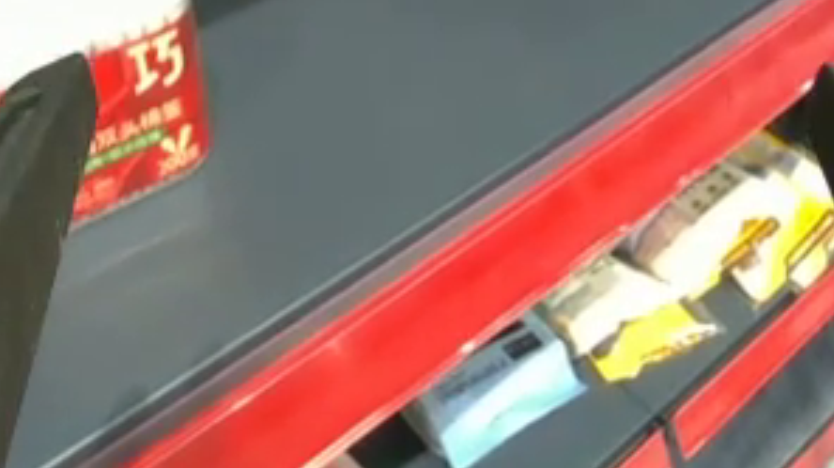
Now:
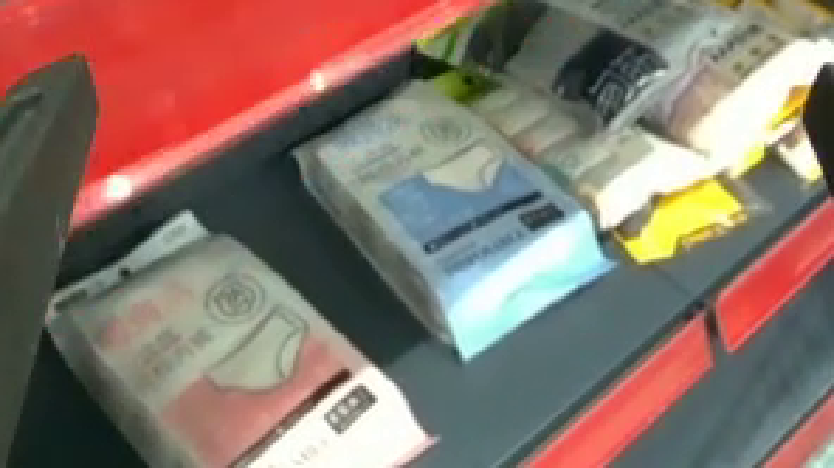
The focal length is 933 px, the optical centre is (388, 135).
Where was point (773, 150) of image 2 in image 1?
[728, 274]
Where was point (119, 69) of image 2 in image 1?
[224, 462]
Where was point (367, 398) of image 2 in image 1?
out of view
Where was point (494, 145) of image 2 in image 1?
hidden
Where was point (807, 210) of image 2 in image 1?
[756, 329]
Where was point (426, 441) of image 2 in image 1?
out of view
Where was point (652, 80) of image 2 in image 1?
hidden
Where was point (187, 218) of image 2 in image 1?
hidden
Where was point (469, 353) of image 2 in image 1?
out of view
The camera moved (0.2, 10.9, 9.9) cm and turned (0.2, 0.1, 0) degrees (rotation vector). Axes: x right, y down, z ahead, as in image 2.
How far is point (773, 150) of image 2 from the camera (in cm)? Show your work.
In image 1: (728, 274)
Lens distortion: small
Without the rotation = (728, 274) rotated by (-0.2, -0.1, 0) degrees = (726, 277)
Shift in y = 277 - 150 = 127 px
Pixels from centre = 277 - 135 = 142 px
Depth = (focal length × move down - pixels from centre × move ahead) / shift = (933 × 10.9 - 142 × 9.9) / 127 = (10169.7 - 1405.8) / 127 = 8763.9 / 127 = 69.0 cm
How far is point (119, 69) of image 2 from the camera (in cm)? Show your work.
In image 1: (224, 462)
Lens distortion: small
Without the rotation = (224, 462) rotated by (-0.2, -0.1, 0) degrees = (222, 466)
Shift in y = 466 - 69 = 397 px
Pixels from centre = 466 - 135 = 331 px
Depth = (focal length × move down - pixels from centre × move ahead) / shift = (933 × 10.9 - 331 × 9.9) / 397 = (10169.7 - 3276.9) / 397 = 6892.8 / 397 = 17.4 cm
